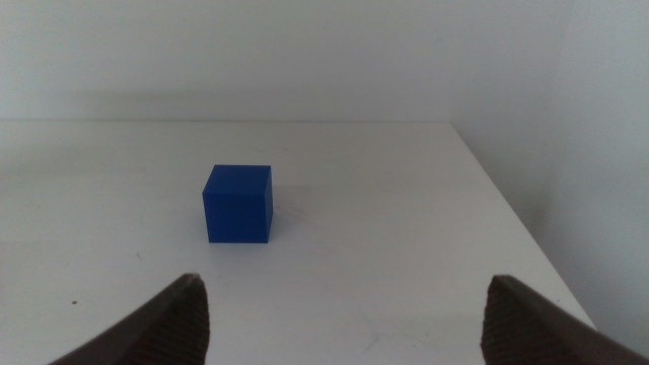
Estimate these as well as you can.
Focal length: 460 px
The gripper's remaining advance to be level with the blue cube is 25.4 cm.
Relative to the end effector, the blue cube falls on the left.
